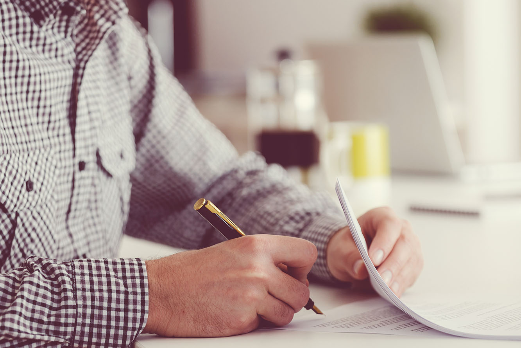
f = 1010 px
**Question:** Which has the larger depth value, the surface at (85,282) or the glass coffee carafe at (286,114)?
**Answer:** the glass coffee carafe at (286,114)

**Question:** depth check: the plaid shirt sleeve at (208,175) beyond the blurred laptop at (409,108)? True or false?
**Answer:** false

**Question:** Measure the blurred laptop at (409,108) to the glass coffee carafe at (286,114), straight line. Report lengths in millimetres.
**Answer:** 185 millimeters

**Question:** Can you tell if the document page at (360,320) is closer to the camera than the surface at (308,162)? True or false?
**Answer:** true

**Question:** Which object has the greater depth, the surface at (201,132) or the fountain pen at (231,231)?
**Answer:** the surface at (201,132)

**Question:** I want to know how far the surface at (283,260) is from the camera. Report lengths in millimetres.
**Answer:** 730 millimeters

